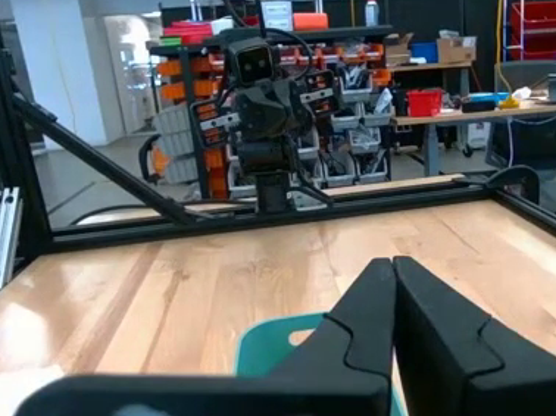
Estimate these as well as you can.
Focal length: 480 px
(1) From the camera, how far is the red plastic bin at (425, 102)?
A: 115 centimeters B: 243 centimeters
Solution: B
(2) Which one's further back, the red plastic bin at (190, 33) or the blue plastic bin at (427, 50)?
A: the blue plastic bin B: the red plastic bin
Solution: A
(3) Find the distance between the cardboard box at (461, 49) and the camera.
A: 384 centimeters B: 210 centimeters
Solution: A
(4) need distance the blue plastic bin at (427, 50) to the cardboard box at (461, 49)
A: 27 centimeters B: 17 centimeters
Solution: A
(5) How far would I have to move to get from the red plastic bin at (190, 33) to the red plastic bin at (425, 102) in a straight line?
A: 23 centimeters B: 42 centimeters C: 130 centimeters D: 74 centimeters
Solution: C
